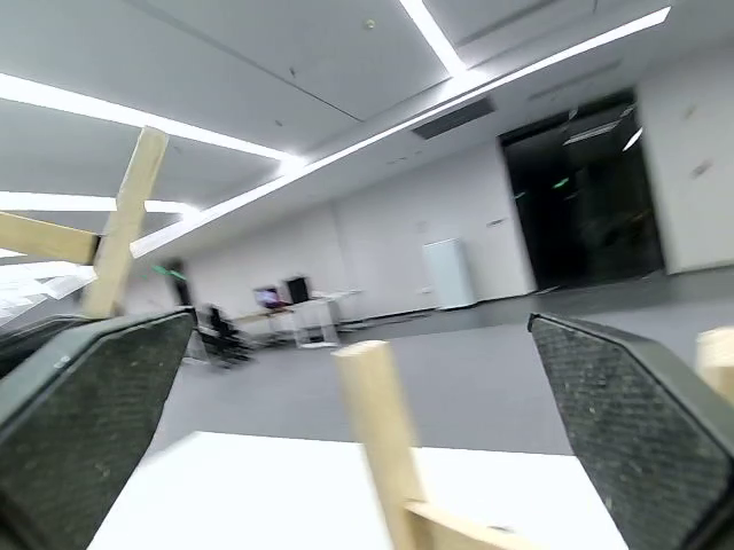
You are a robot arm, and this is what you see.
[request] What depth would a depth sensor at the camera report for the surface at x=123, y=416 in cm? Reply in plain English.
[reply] Looking through the camera, the surface at x=123, y=416 is about 6.6 cm away.
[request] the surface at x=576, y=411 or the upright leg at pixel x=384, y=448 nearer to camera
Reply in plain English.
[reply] Measured from the camera, the closer of the surface at x=576, y=411 and the upright leg at pixel x=384, y=448 is the surface at x=576, y=411.
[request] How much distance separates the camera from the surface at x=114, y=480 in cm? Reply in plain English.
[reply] The surface at x=114, y=480 has a depth from the camera of 6.4 cm.
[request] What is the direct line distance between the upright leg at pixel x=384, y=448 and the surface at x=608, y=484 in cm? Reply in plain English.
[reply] The distance from the upright leg at pixel x=384, y=448 to the surface at x=608, y=484 is 13.8 cm.
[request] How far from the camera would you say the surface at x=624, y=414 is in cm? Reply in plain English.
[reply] The z-distance from the camera to the surface at x=624, y=414 is 6.3 cm.
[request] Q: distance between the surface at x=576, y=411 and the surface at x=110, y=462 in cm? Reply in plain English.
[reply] The straight-line distance between the surface at x=576, y=411 and the surface at x=110, y=462 is 9.5 cm.
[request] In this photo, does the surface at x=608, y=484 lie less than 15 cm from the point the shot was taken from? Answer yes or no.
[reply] Yes
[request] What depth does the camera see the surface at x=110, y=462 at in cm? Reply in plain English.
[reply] The camera sees the surface at x=110, y=462 at a depth of 6.3 cm.
